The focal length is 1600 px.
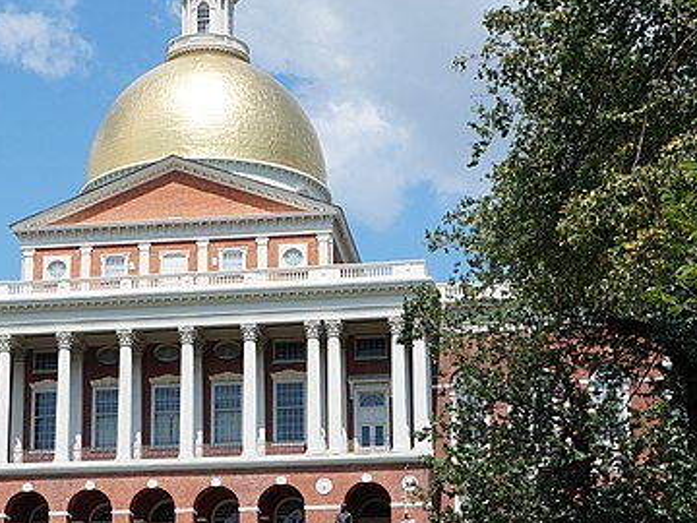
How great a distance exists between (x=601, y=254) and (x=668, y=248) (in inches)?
206

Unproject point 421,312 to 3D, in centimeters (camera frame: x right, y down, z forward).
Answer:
(150, 107, 3353)

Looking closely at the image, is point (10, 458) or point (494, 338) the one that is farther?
point (10, 458)

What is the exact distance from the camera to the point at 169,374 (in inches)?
2719

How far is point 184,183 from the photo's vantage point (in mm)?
71891

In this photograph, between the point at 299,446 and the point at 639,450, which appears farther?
the point at 299,446

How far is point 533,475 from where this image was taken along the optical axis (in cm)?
3033

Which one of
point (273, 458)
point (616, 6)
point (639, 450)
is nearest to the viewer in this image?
point (616, 6)

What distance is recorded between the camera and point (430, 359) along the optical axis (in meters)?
64.9

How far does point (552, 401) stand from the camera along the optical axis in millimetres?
31150

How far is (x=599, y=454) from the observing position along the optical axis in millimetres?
29810

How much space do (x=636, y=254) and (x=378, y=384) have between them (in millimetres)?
44620

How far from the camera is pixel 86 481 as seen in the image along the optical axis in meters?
65.7

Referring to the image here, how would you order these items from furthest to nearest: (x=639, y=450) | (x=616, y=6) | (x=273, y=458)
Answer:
1. (x=273, y=458)
2. (x=639, y=450)
3. (x=616, y=6)

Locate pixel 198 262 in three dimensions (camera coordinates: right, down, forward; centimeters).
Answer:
(-663, 4, 7049)

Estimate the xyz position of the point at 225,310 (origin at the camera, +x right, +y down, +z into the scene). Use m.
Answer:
(-5.15, 2.07, 66.84)

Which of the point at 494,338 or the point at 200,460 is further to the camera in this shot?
the point at 200,460

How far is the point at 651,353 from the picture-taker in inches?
1248

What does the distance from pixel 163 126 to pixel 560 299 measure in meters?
48.2

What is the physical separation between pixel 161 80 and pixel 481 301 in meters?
46.6

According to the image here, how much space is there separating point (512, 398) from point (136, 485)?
36.3m

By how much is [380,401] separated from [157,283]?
1071cm

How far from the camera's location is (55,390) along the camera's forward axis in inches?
2747
